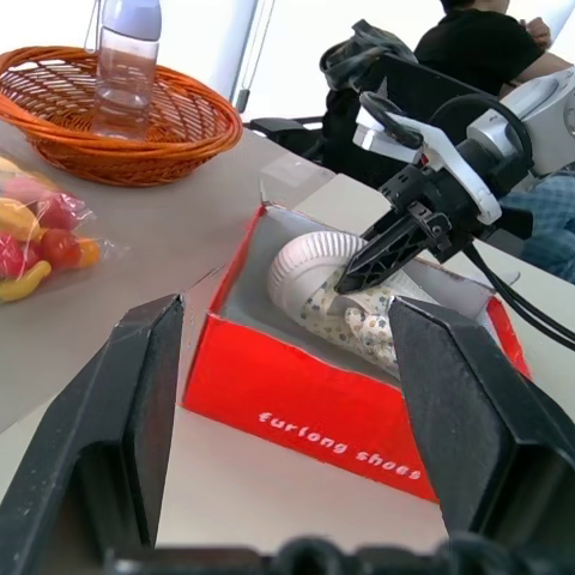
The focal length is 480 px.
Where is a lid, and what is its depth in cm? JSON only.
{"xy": [137, 23], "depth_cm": 43.2}
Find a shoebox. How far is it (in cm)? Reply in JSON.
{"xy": [267, 377], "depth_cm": 25.8}
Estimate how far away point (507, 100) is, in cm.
31.5
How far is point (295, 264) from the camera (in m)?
0.333
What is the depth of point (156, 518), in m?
0.075
